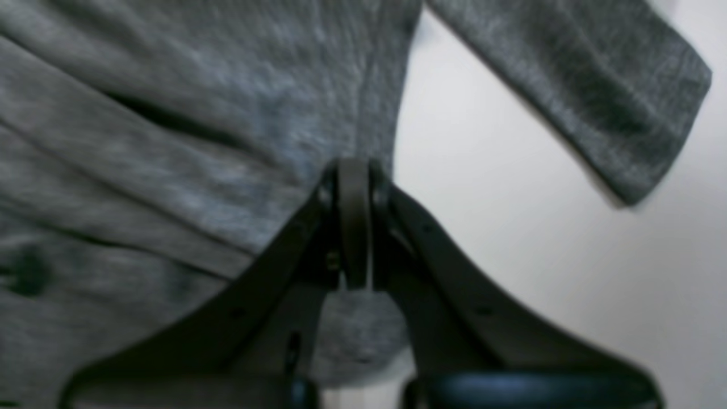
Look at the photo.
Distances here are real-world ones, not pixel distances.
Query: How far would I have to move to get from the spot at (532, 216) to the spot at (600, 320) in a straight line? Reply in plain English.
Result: The spot at (600, 320) lies at a distance from the spot at (532, 216) of about 6.3 centimetres.
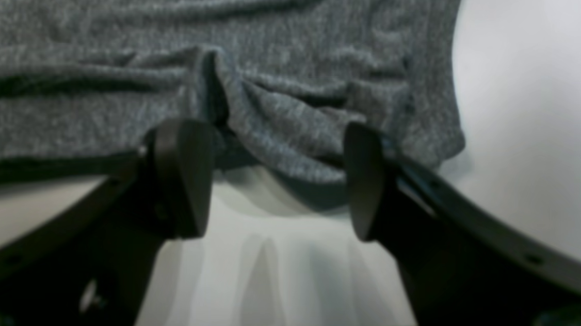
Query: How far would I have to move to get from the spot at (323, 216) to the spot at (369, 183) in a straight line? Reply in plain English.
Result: The spot at (369, 183) lies at a distance from the spot at (323, 216) of about 9.4 centimetres.
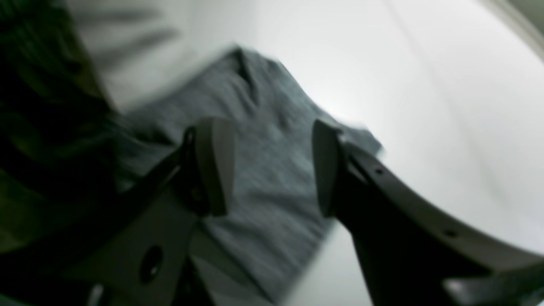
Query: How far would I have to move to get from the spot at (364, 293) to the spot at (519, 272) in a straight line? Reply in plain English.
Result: The spot at (519, 272) lies at a distance from the spot at (364, 293) of about 18.2 centimetres.
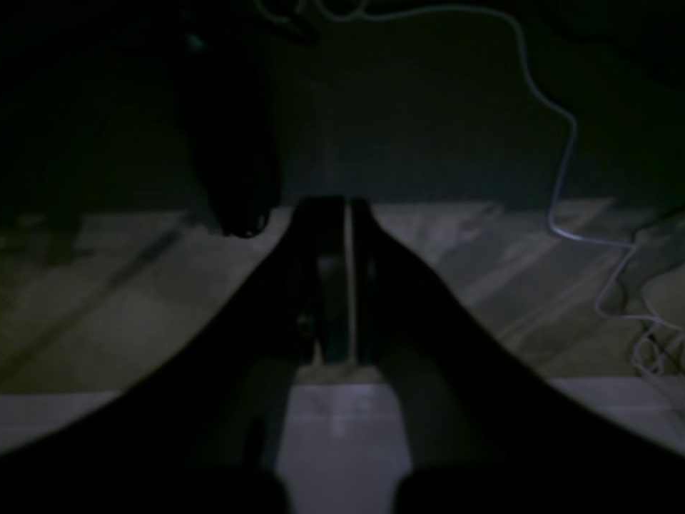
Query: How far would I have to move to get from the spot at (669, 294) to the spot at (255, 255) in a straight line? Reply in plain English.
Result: The spot at (255, 255) lies at a distance from the spot at (669, 294) of about 91.1 centimetres.
